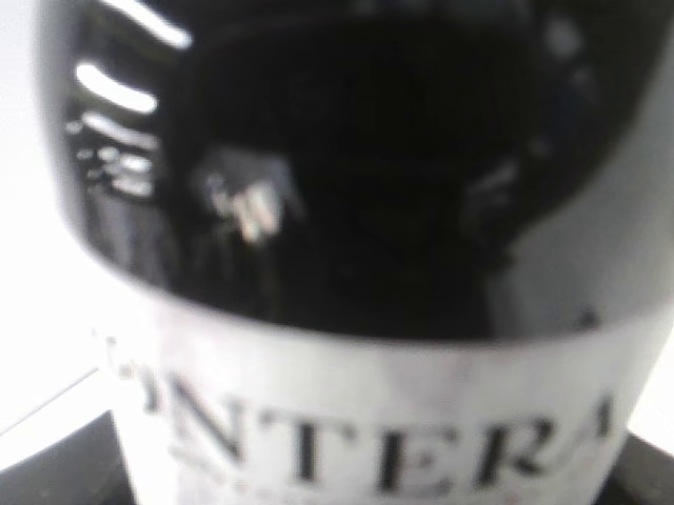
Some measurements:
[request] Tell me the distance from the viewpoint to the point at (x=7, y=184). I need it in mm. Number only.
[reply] 391
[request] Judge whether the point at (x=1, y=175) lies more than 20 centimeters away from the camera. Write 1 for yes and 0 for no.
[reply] 1
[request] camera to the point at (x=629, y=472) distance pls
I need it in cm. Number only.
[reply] 6.8
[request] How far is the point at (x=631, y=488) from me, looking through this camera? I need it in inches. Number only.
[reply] 2.5
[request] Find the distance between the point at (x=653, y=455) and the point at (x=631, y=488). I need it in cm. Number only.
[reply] 1.1
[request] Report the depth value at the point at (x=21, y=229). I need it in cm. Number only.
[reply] 40.6
